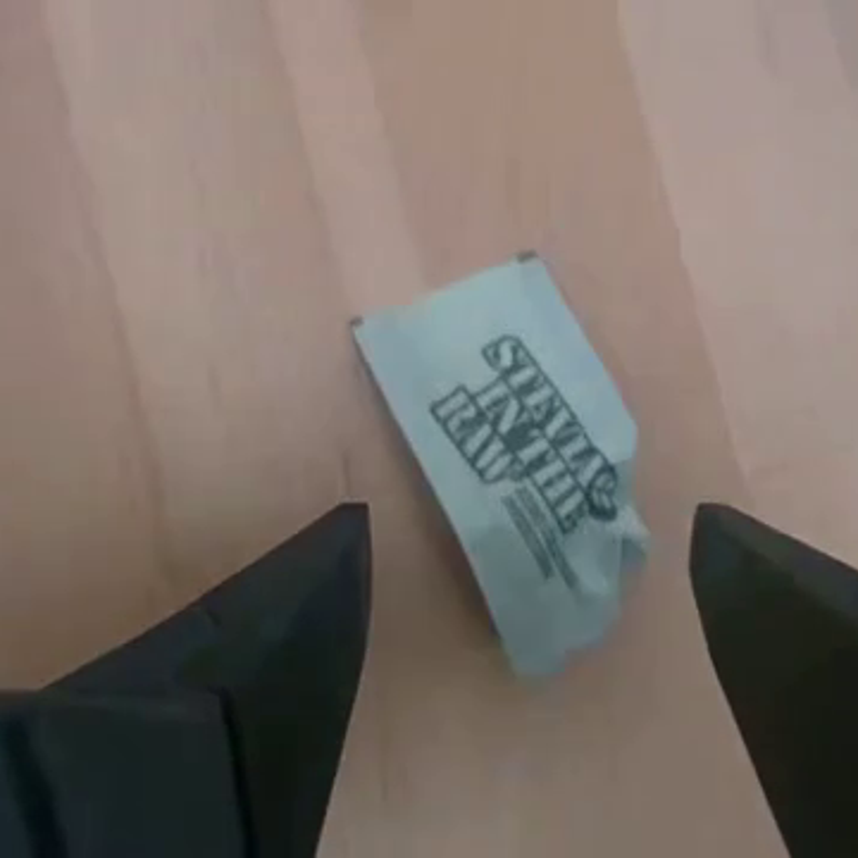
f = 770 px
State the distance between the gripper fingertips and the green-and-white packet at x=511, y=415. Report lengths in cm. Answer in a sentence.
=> It measures 2.1 cm.
